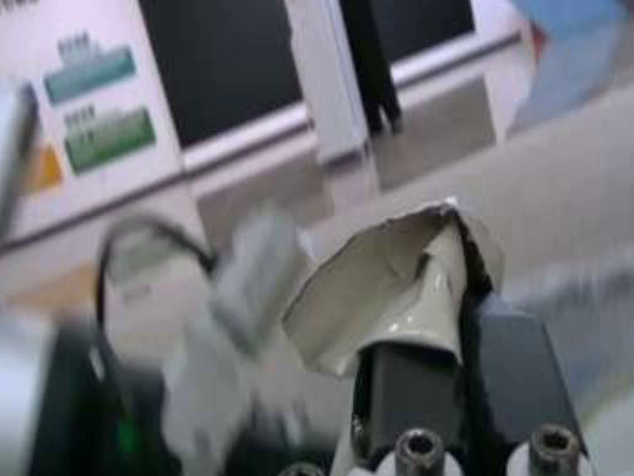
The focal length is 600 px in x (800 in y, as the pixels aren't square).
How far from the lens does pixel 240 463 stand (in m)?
0.212

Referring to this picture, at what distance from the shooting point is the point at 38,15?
17.324 ft

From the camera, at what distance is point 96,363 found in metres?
0.213

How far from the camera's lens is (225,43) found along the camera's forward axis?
17.005ft

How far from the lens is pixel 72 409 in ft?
0.672

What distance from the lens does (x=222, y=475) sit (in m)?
0.214

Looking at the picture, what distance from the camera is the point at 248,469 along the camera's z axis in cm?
21.4

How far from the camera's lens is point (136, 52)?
5.302 m
